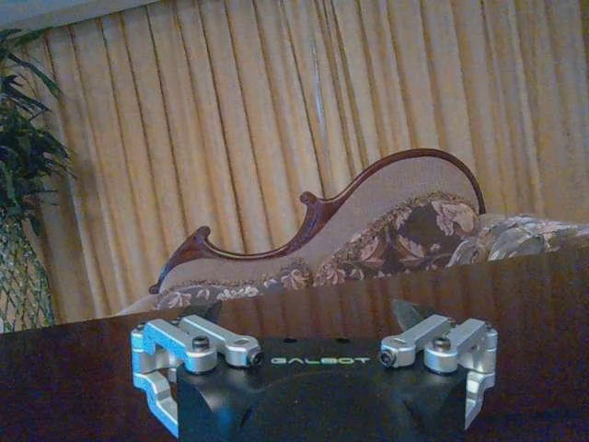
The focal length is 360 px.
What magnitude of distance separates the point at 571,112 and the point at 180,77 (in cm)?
240.2

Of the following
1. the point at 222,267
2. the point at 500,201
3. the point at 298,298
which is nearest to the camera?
the point at 298,298

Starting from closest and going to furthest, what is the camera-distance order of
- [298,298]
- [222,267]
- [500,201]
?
1. [298,298]
2. [222,267]
3. [500,201]

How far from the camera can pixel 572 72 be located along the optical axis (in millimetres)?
2090

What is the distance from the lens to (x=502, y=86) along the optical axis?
214.3 centimetres

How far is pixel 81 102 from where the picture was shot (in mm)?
2400

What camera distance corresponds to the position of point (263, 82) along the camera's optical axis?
2257mm

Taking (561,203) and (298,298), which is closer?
(298,298)

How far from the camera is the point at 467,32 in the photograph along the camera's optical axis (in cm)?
213.7

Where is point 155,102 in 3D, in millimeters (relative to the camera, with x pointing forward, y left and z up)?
(2345, 887, 793)

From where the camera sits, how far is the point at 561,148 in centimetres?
213.6

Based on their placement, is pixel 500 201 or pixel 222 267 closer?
pixel 222 267

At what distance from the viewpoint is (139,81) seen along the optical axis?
2.345 meters

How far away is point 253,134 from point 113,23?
1.186 metres

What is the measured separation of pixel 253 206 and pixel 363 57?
1153 mm

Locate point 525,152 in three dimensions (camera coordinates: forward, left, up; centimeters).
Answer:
(214.9, -141.9, 42.9)

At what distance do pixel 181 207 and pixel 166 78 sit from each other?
84.3 cm

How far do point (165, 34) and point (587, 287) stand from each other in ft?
8.429

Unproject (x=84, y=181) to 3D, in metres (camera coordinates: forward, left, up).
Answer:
(2.445, 1.412, 0.285)

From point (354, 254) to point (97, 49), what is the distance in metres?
2.185

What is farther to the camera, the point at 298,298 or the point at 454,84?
the point at 454,84

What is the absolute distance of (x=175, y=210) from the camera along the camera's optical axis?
7.871ft

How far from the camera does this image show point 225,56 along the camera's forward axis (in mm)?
2270
